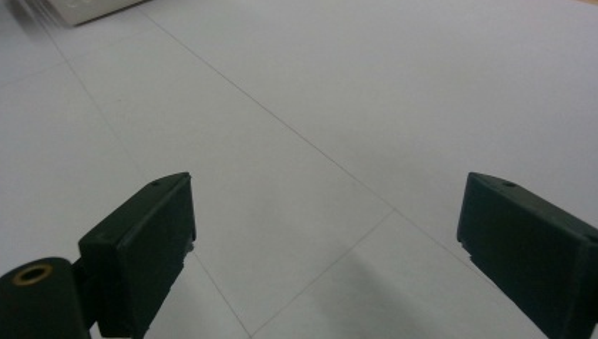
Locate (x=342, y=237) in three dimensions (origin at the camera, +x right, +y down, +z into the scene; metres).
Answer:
(0.022, 0.034, 0.157)

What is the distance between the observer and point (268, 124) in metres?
0.212

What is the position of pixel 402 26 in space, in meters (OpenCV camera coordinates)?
(0.095, -0.131, 0.283)

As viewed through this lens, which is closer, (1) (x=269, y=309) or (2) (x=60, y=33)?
(1) (x=269, y=309)

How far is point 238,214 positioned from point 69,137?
5.79 inches

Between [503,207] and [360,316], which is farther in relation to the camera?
[360,316]

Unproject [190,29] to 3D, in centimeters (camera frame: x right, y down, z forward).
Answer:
(-10.9, -14.0, 30.7)

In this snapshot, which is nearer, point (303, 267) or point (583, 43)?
point (303, 267)

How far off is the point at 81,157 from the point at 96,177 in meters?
0.025

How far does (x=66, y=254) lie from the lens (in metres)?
0.160

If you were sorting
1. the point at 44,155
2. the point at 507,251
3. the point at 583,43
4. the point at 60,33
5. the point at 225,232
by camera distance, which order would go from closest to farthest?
the point at 507,251 → the point at 225,232 → the point at 44,155 → the point at 583,43 → the point at 60,33

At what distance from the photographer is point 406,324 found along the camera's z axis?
129mm

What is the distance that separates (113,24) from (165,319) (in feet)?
1.046

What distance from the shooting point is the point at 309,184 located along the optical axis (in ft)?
0.586

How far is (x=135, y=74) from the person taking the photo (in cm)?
26.2

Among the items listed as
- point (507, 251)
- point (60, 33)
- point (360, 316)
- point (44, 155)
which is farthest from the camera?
point (60, 33)

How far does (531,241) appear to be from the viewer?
0.225ft

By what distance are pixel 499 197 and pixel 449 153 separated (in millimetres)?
116

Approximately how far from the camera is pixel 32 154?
0.685 feet

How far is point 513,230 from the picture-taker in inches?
2.88

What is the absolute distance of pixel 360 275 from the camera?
14.4 centimetres

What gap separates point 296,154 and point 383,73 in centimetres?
10.4

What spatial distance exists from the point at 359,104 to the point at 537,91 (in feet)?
0.405
